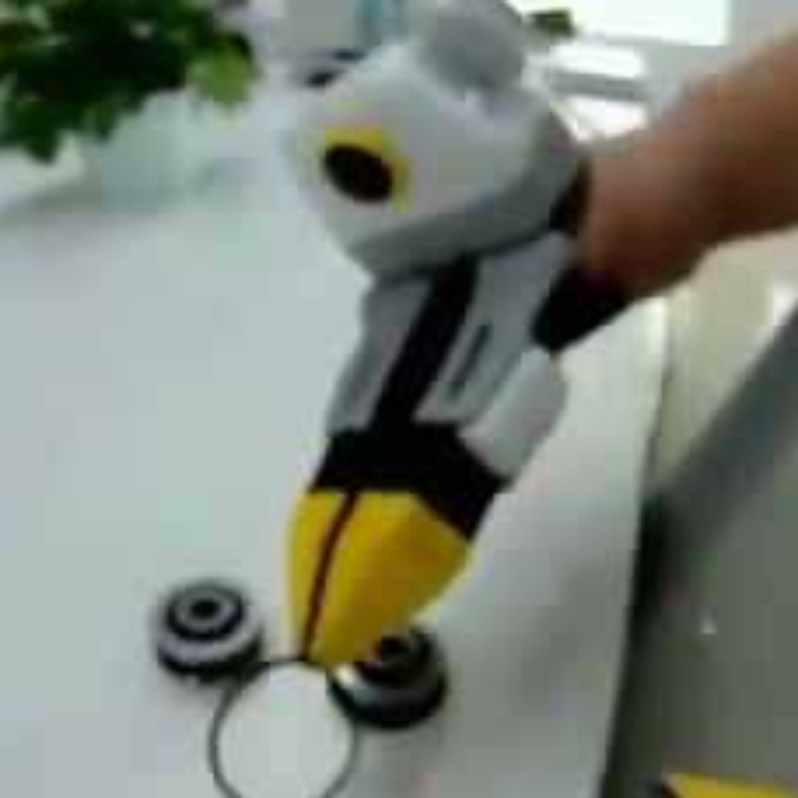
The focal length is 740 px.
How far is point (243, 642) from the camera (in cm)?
25.6
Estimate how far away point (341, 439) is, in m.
0.222
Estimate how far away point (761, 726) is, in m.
0.215
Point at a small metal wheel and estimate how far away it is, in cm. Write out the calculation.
Location: (211, 631)
Edges: (152, 630), (264, 630)
Apparent size = 264 - 152 = 112 px
Actual size: about 4.1 cm
Distance from the camera = focal length * actual size / apparent size = 740 * 4.1 / 112 = 27.1 cm
